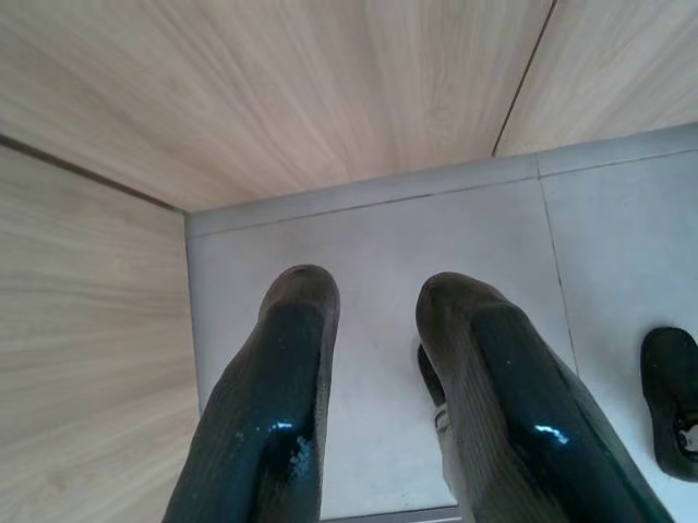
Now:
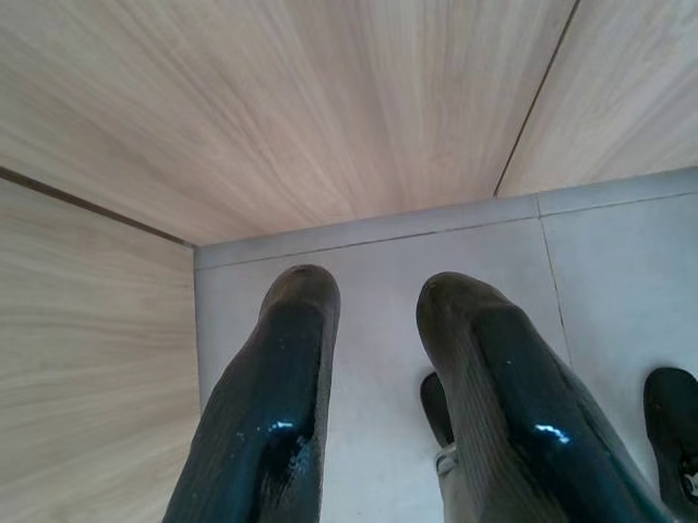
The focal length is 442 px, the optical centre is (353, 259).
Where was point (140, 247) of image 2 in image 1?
[128, 213]
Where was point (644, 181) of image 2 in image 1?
[645, 138]
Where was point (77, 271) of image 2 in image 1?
[63, 236]
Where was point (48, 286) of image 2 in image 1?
[32, 251]
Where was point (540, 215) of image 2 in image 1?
[539, 175]
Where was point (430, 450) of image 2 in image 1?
[427, 412]
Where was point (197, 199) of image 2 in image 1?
[185, 160]
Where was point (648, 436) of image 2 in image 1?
[644, 394]
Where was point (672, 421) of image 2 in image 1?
[668, 379]
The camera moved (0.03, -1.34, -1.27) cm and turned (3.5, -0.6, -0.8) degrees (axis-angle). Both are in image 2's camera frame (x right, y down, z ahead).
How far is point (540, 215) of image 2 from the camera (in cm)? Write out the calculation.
Same point in image 1: (539, 175)
Lens distortion: small
Corrected for the turn = (539, 175) rotated by (-3.5, 0.6, 0.8) degrees = (544, 205)
Disparity in y = 205 - 215 = -10 px
Pixels from centre = 205 - 259 = -54 px
Depth = (focal length · move down - pixels from centre · move ahead) / disparity = (442 · (-1.34) - (-54) · (-1.27)) / (-10) = (-592.28 - 68.58) / (-10) = -660.86 / (-10) = 66.1 cm
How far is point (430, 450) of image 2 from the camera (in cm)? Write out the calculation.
Same point in image 1: (427, 412)
Lens distortion: small
Corrected for the turn = (427, 412) rotated by (-3.5, 0.6, 0.8) degrees = (431, 444)
Disparity in y = 444 - 450 = -6 px, too small to triangulate
Depth ≈ 64.3 cm
